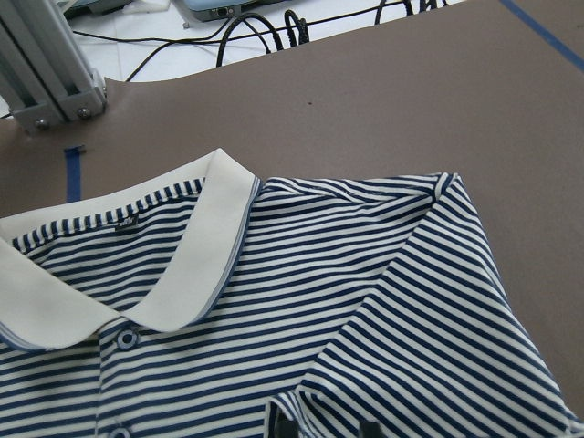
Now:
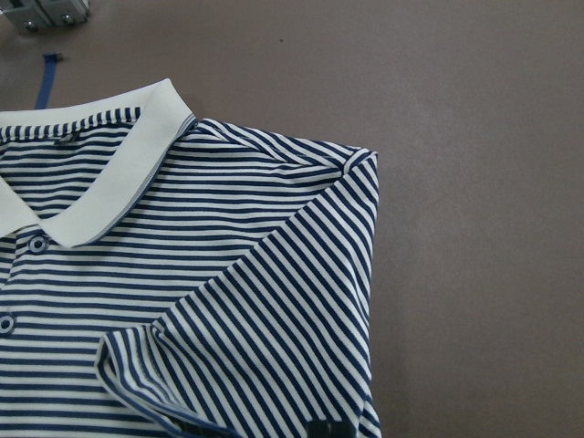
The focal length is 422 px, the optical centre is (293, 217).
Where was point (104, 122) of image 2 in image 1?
[165, 199]
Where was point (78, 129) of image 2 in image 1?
[135, 211]
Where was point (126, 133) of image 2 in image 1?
[192, 206]
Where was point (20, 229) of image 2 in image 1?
[103, 326]
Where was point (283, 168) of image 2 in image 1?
[365, 208]
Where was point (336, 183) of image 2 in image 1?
[434, 206]
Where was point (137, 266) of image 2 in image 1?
[252, 335]
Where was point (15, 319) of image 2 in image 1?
[130, 429]
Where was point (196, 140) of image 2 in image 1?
[271, 198]
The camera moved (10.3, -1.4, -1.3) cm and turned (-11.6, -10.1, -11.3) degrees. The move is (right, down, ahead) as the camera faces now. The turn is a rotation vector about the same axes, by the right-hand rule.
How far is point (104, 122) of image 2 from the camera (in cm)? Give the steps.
Match in image 1: (165, 199)
Lens distortion: small
Without the rotation = (165, 199) rotated by (11.6, 10.1, 11.3) degrees = (254, 96)
Parallax in x = 254 - 104 = 150 px
Pixels from centre = 254 - 293 = -39 px
Depth = (focal length * move right - pixels from centre * move ahead) / parallax = (422 * 10.3 - (-39) * (-1.3)) / 150 = (4346.6 - 50.7) / 150 = 4295.9 / 150 = 28.6 cm
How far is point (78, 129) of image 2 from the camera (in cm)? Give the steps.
Match in image 1: (135, 211)
Lens distortion: small
Without the rotation = (135, 211) rotated by (11.6, 10.1, 11.3) degrees = (224, 103)
Parallax in x = 224 - 78 = 146 px
Pixels from centre = 224 - 293 = -69 px
Depth = (focal length * move right - pixels from centre * move ahead) / parallax = (422 * 10.3 - (-69) * (-1.3)) / 146 = (4346.6 - 89.7) / 146 = 4256.9 / 146 = 29.2 cm
